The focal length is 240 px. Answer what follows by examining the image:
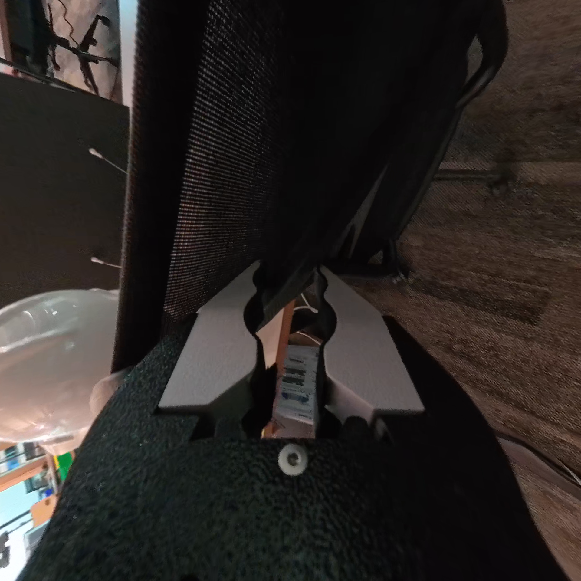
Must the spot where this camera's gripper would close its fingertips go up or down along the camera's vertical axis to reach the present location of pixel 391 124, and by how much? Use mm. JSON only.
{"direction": "up", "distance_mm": 92}

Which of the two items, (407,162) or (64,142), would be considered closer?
(407,162)

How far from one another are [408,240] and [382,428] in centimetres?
98.7

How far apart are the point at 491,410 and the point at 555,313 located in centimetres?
37.3

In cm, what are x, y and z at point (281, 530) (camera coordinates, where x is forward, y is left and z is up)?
(4.1, 0.1, -4.0)

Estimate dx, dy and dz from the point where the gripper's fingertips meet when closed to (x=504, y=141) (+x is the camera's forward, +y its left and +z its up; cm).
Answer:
(57.2, -63.6, 42.7)

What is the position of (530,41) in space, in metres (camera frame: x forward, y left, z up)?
(0.665, -0.655, 0.681)

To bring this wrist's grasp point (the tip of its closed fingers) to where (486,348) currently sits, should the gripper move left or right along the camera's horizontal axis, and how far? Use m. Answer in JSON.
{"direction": "right", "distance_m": 0.656}

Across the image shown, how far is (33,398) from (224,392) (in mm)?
377

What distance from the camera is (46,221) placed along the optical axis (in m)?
0.51

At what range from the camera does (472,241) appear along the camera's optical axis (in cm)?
80.3

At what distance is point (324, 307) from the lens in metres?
0.10

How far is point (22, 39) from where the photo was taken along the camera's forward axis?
183.5cm

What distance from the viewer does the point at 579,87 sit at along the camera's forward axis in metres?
0.62

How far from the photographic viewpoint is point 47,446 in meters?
0.35

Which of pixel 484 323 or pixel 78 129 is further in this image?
pixel 484 323

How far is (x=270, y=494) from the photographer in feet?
0.15

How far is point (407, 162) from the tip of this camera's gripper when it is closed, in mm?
368

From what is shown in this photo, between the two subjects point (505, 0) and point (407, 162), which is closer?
point (407, 162)

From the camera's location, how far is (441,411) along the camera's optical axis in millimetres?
63

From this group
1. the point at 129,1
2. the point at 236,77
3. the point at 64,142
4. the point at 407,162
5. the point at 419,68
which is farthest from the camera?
the point at 129,1

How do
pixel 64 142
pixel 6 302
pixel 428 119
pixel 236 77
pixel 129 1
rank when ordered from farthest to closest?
pixel 129 1, pixel 6 302, pixel 64 142, pixel 428 119, pixel 236 77

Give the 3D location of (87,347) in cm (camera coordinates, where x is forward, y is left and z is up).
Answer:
(32.1, 26.8, -7.5)

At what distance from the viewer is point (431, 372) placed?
0.07 metres

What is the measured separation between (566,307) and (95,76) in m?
4.05

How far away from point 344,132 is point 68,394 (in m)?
0.43

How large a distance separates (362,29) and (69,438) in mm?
520
